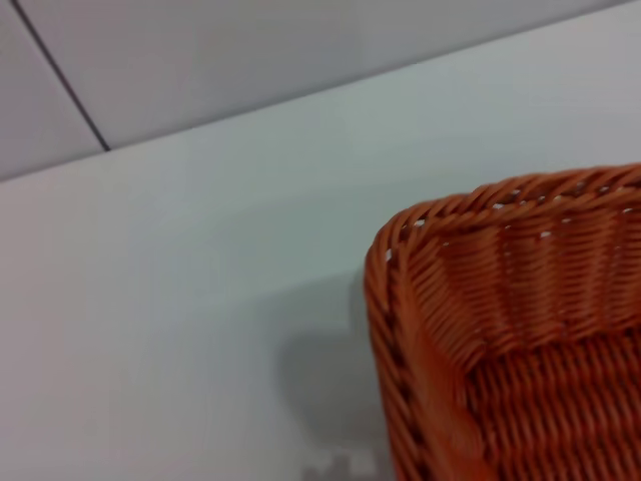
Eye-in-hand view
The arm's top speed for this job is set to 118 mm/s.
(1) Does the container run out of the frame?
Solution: Yes, it's cut off by the edge
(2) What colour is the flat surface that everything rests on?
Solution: White or very pale grey
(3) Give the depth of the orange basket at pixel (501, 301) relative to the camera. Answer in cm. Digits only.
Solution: 32
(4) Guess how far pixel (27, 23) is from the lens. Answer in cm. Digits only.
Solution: 39
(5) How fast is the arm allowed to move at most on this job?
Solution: The arm may move at up to 118 mm/s.
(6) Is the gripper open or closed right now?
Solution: The gripper can't be seen in this photo, so there's no way to tell.
